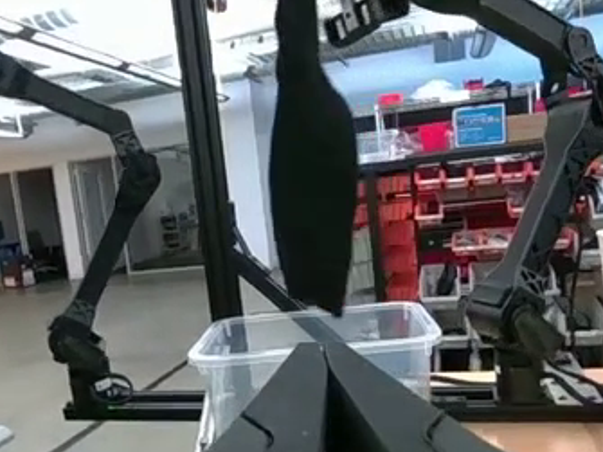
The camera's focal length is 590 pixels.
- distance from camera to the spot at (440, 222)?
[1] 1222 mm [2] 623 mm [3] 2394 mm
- 3
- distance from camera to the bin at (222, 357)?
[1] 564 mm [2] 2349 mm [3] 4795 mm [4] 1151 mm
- 1
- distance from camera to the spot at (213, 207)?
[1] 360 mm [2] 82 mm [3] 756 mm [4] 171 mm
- 3
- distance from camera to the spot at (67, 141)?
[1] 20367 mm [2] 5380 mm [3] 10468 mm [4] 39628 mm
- 2
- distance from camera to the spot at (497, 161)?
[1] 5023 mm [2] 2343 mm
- 2
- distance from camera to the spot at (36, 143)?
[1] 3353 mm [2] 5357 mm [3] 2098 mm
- 2
